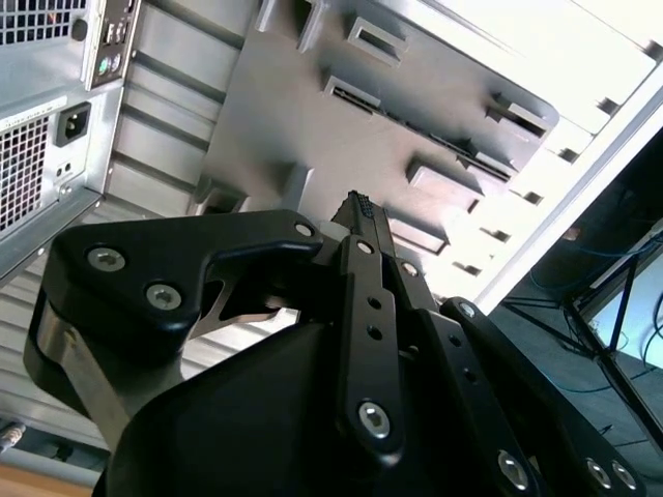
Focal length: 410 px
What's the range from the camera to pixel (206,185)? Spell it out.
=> thirteen inches
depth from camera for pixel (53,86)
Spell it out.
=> eight inches
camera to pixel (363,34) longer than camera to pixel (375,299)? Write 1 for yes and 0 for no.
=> 1
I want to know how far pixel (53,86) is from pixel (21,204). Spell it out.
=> three inches
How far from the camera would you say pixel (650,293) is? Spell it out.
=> forty-eight inches
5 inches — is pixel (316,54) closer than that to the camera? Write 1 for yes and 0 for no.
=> 0
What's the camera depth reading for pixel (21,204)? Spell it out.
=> ten inches
